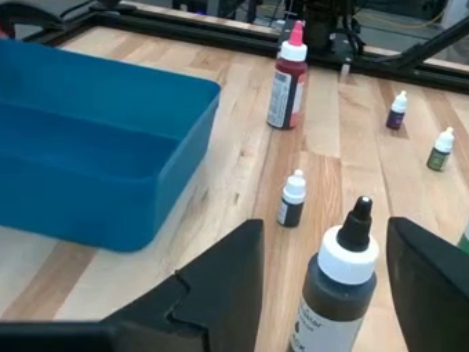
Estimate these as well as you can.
Input: After going 4.8 inches forward, am I still short of the blue tray located at [29, 137]? Reply YES or NO.
Output: YES.
Input: How far left or right of the fingertips is the blue tray located at [29, 137] in inches? A rough figure will do. Use a full sentence.
Output: The left-right offset of the blue tray located at [29, 137] with respect to the end effector is 10 inches left.
Input: How far ahead of the fingertips is the red bottle located at [290, 75], measured along the gripper's pointing direction in inches? A rough figure will do. Use a full sentence.
Output: The remaining forward travel before the fingers are even with the red bottle located at [290, 75] is 16 inches.
